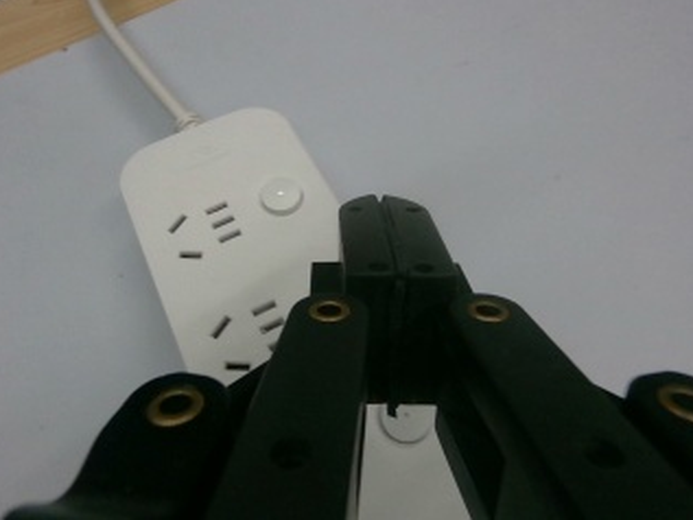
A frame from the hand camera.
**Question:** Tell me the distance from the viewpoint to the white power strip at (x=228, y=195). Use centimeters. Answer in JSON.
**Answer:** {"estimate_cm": 16.8}

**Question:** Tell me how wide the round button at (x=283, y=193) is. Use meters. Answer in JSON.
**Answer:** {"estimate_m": 0.015}

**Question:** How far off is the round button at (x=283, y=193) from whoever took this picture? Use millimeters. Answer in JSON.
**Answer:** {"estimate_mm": 166}

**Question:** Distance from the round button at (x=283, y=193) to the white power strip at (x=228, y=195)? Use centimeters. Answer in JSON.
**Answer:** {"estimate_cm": 2.0}

